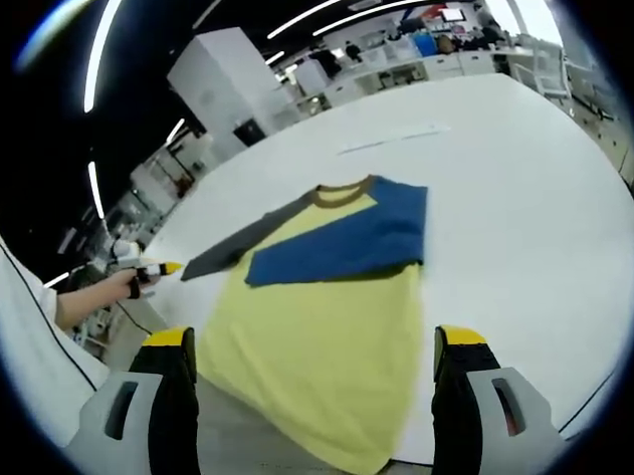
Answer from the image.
* **nearest to cam (the point at (203, 209)|the brown collar located at (343, 193)):** The brown collar located at (343, 193)
* **the point at (300, 66) / the point at (261, 400) distance:** 2717 mm
* **the point at (398, 202) depth estimate:** 312 mm
* **the point at (261, 332) depth value:** 278 mm
* **the point at (394, 372) distance from viewpoint:** 166 mm
